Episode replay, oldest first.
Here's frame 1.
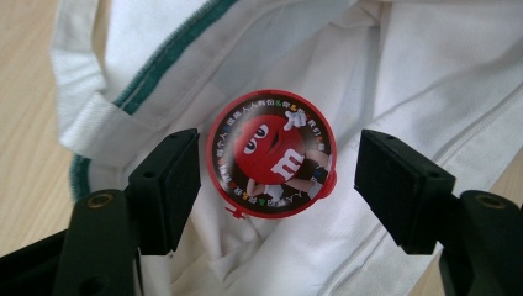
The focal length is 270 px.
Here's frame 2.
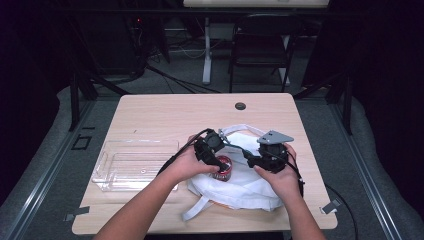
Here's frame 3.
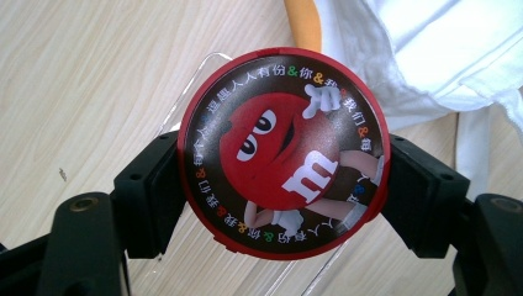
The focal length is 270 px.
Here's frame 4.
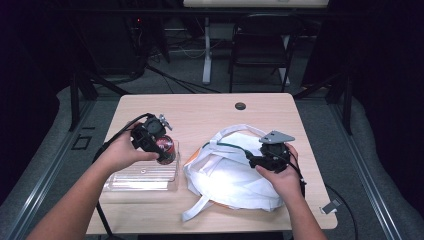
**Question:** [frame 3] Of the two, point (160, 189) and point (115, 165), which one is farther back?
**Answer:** point (115, 165)

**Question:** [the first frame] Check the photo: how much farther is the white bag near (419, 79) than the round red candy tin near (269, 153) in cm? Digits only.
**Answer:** 6

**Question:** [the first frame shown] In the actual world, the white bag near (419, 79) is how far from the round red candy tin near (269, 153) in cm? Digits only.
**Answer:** 14

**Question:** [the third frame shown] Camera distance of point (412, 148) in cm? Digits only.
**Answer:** 8

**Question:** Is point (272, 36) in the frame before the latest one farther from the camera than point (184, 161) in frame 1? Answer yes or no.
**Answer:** Yes

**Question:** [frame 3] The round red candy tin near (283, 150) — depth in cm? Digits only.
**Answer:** 7

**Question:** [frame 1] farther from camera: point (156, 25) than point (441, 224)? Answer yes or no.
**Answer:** Yes

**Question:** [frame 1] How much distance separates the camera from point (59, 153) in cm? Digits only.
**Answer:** 21

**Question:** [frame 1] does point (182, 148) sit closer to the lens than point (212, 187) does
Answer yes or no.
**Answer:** Yes

